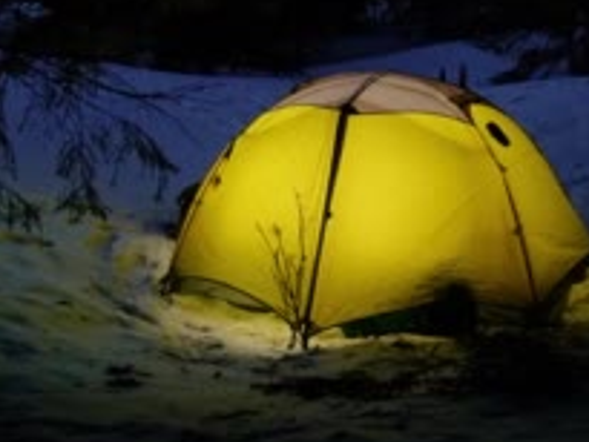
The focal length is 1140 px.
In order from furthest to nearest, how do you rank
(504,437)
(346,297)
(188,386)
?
1. (346,297)
2. (188,386)
3. (504,437)

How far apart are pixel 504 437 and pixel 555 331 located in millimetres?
4419

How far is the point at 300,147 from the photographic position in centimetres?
1071

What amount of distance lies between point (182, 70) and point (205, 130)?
18.6 ft

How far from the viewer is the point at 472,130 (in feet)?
34.9

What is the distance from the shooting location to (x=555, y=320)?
410 inches

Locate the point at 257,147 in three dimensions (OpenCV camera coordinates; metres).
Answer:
(-0.36, -0.71, 11.04)

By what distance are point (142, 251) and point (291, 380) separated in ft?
16.4

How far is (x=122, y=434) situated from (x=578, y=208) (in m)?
10.5

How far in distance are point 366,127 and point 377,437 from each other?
4.94 metres

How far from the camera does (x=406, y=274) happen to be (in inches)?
400

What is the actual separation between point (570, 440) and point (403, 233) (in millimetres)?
4836

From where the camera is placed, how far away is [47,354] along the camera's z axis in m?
9.01

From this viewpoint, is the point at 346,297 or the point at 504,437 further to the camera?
the point at 346,297

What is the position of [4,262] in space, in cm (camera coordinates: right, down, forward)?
(-284, 40, 1128)

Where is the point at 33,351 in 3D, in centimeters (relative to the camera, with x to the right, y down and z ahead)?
(-204, 102, 905)

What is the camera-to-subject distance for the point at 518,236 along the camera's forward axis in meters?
10.4

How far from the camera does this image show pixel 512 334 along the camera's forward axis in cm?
992

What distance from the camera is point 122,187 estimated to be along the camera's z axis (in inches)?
609

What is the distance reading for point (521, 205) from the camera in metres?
10.6

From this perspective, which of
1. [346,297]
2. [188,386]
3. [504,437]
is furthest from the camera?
[346,297]
